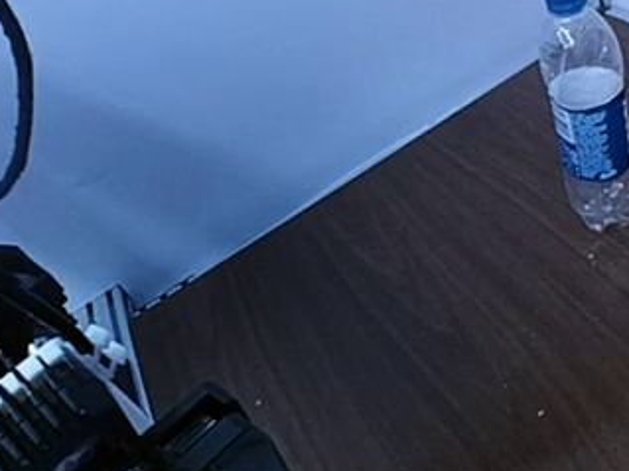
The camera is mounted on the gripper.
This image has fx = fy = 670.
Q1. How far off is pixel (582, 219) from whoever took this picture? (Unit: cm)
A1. Roughly 57.3 cm.

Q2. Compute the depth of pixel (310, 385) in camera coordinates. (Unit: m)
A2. Roughly 0.575 m.

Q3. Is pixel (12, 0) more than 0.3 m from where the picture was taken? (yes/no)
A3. Yes.

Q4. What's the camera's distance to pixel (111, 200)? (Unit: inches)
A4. Roughly 28.1 in.

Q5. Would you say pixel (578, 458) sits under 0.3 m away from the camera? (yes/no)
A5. No.

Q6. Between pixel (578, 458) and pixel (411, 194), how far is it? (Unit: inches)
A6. Roughly 13.4 in.

